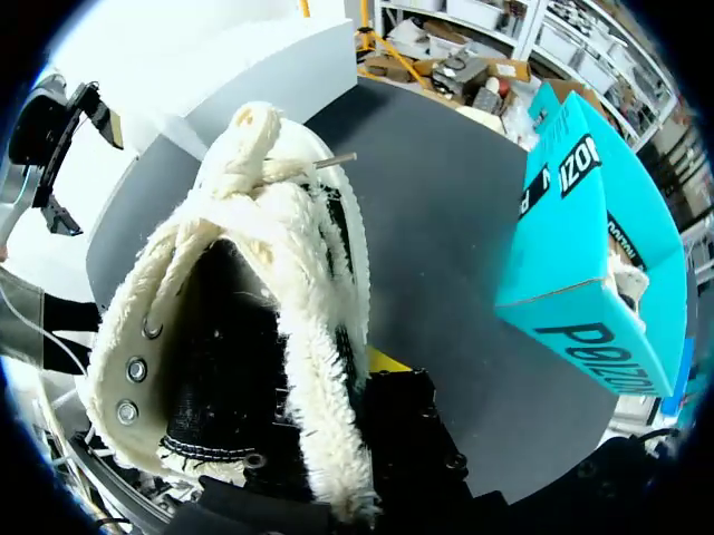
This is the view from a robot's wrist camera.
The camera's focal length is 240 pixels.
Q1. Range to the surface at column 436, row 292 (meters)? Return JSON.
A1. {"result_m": 0.24}

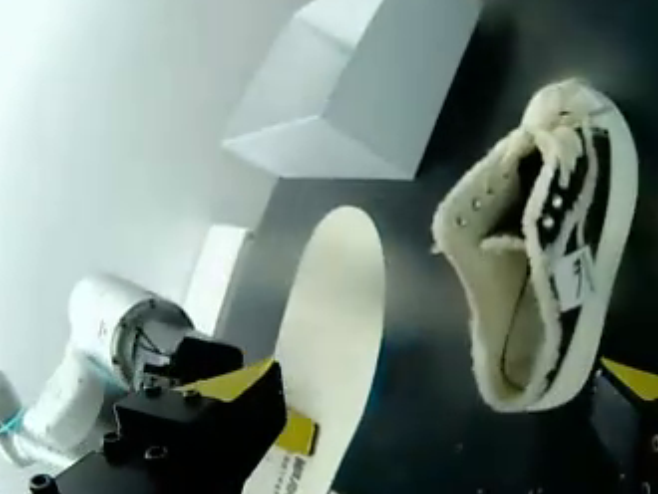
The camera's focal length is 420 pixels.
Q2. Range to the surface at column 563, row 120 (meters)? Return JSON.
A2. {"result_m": 0.26}

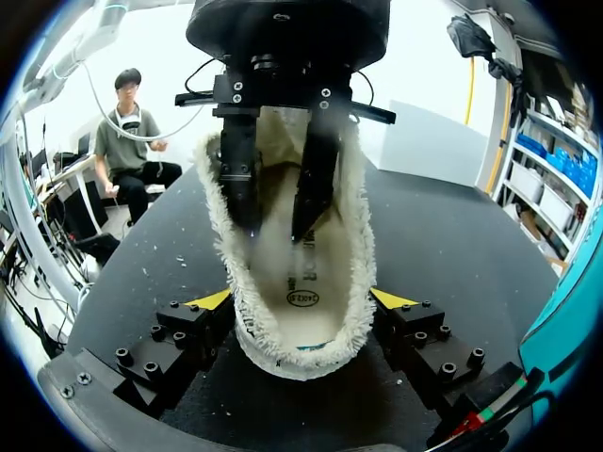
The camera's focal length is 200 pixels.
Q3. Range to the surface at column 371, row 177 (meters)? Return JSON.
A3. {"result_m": 0.32}

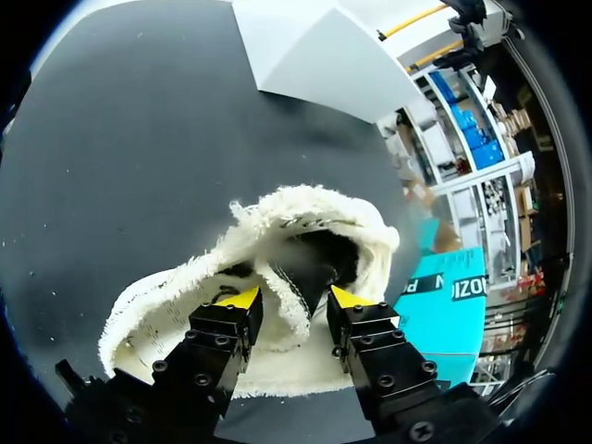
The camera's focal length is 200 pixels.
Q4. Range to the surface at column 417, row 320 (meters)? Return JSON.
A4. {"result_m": 0.21}

